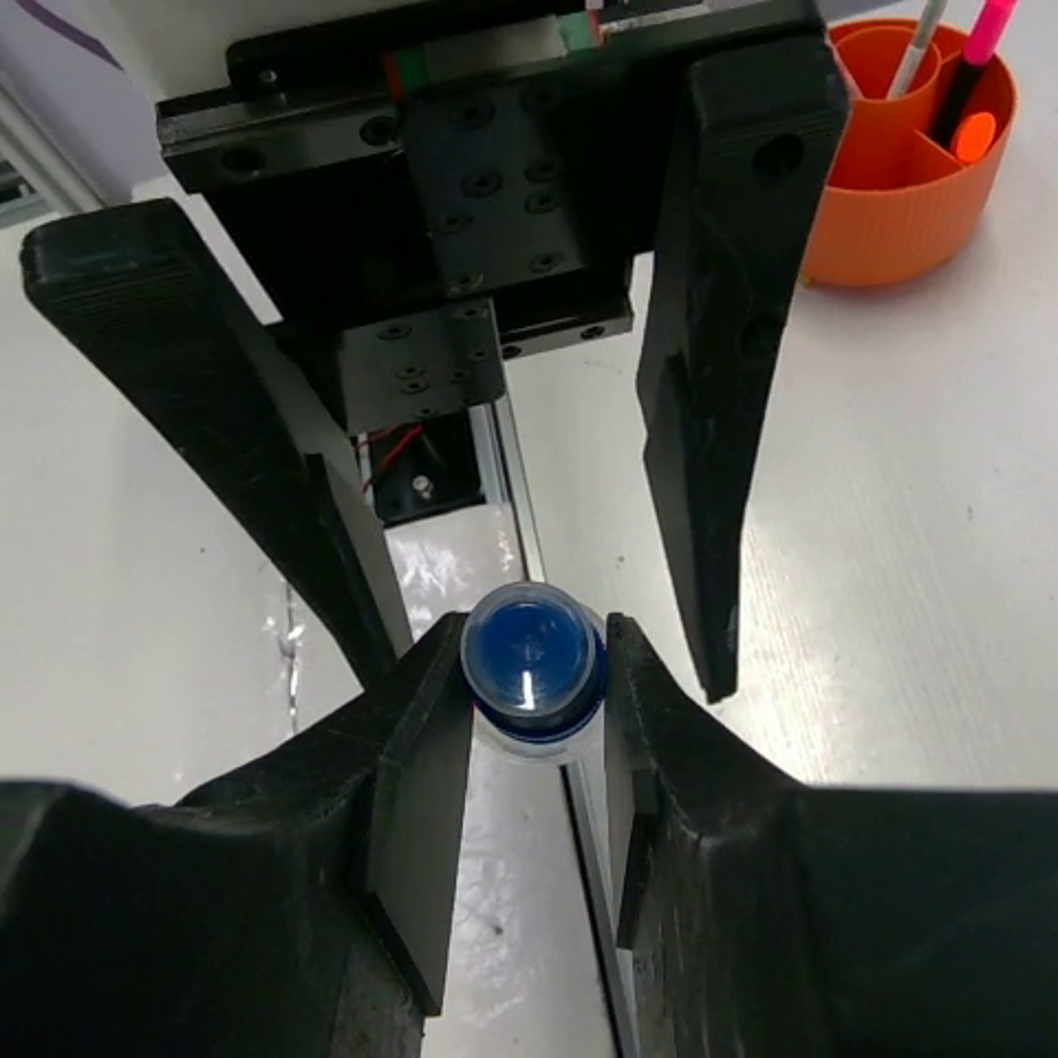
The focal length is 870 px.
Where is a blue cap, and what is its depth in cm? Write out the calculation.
Position in the image: (532, 644)
Edge pixels: (532, 585), (532, 739)
Size in pixels = 739 - 585 = 154 px
Physical size ≈ 2.0 cm
Depth = focal length · physical size / size in pixels = 870 · 2.0 / 154 = 11.3 cm
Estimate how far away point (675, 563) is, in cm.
18.5
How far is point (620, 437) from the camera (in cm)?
53.9
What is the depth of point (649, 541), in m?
0.50
